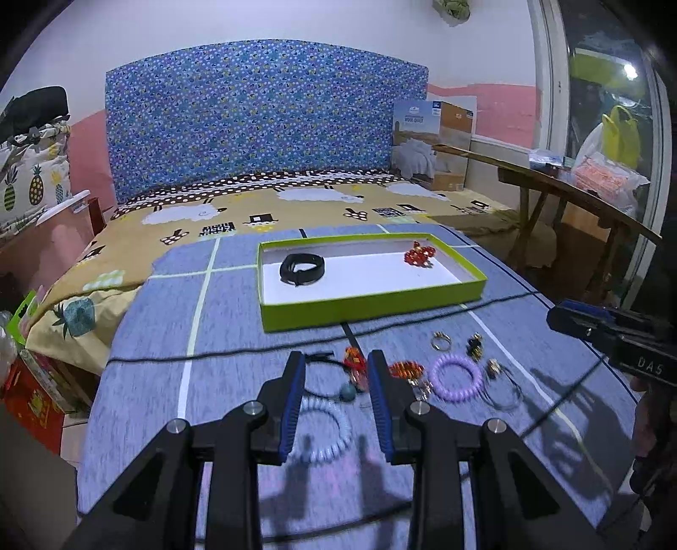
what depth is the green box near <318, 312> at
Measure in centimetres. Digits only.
25.0
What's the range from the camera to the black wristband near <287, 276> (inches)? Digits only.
12.5
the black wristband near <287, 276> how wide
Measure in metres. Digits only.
0.056
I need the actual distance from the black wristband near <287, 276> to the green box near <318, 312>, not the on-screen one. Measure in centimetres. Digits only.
8.7
